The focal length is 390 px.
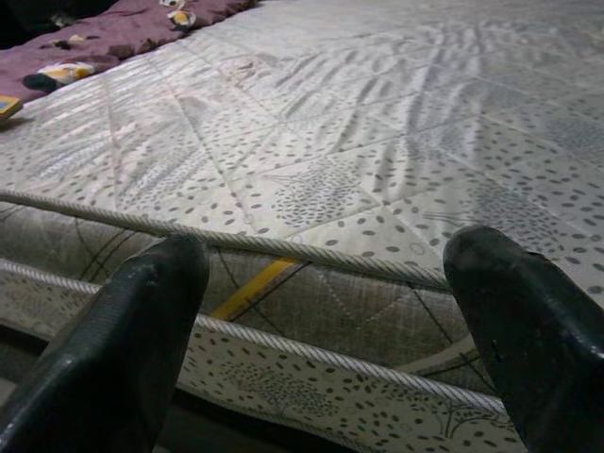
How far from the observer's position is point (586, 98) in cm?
44.6

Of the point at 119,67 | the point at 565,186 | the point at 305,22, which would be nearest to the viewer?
the point at 565,186

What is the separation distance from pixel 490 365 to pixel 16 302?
488mm

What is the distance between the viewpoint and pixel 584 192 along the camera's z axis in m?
0.30

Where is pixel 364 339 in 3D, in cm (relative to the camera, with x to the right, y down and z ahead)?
(4.0, 7.5, 25.5)

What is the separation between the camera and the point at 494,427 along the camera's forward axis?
0.25 meters

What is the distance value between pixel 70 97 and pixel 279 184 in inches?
19.86

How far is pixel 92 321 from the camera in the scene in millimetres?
61

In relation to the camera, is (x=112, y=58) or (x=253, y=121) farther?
(x=112, y=58)

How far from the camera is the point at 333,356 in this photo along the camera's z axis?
0.27 meters

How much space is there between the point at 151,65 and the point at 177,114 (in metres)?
0.33

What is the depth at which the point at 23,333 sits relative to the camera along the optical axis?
0.47m

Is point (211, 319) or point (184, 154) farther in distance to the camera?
point (184, 154)

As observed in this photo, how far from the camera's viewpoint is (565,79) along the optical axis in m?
0.50

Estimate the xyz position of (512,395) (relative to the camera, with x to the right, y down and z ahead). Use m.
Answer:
(0.040, 0.032, 0.074)

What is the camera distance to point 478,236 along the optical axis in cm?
9.3

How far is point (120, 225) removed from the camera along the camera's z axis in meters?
0.31

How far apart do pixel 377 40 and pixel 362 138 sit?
0.47 m

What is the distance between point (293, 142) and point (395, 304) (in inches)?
8.72

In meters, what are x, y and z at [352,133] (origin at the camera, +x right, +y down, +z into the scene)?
(0.051, -0.099, 0.410)

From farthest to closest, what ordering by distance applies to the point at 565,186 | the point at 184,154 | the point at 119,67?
the point at 119,67
the point at 184,154
the point at 565,186

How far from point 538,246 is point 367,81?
380 mm

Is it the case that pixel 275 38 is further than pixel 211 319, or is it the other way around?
pixel 275 38
